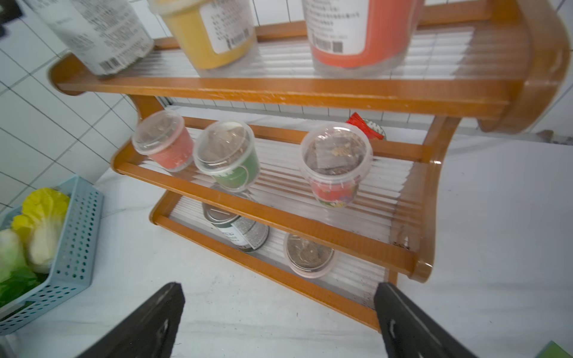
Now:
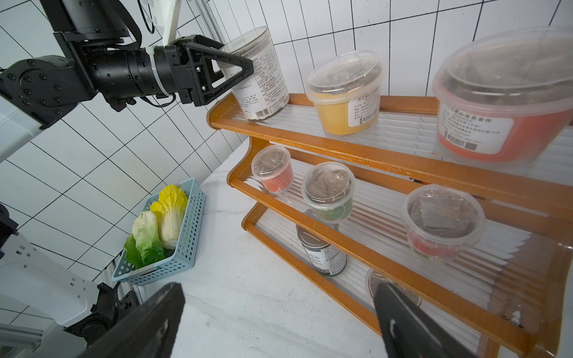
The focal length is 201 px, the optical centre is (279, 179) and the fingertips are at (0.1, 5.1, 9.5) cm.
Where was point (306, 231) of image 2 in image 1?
[212, 206]
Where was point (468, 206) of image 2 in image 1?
[358, 140]
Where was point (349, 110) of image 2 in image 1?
[206, 24]
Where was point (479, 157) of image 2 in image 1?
[349, 62]
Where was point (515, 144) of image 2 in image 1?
[378, 32]
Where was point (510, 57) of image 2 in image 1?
out of view
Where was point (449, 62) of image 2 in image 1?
out of view
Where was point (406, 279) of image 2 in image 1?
[312, 232]
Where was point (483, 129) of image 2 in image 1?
[342, 13]
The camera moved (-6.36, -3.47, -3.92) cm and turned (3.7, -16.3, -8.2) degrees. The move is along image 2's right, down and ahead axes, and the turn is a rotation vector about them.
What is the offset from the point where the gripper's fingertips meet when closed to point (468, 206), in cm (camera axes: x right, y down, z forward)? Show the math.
Same point in image 1: (358, 140)
Lens distortion: small, but non-square pixels can throw off triangulation
Depth ≈ 21.0 cm
Right of the camera ≈ 19.9 cm
Down from the camera ≈ 2.6 cm
Offset = (right, down, depth) − fingertips = (19.9, 2.6, 21.0) − (0.1, 5.1, 9.5) = (19.8, -2.5, 11.5) cm
Would the fingertips close on that exact spot? no
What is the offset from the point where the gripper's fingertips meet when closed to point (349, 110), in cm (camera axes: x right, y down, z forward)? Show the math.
Same point in image 1: (206, 24)
Lens distortion: small
Corrected for the turn = (206, 24) rotated by (-3.7, 16.3, 8.2) degrees = (287, 46)
Disparity in y = 46 − 110 = -64 px
Pixels from centre = 46 − 179 = -133 px
Depth = (focal length × move down − pixels from centre × move ahead) ÷ disparity = (201 × (-3.47) − (-133) × (-3.92)) ÷ (-64) = (-697.47 − 521.36) ÷ (-64) = -1218.83 ÷ (-64) = 19.0 cm
Right of the camera ≈ 6.7 cm
Down from the camera ≈ -6.1 cm
Offset = (right, down, depth) − fingertips = (6.7, -6.1, 19.0) − (0.1, 5.1, 9.5) = (6.6, -11.2, 9.5) cm
Would the fingertips close on that exact spot? no
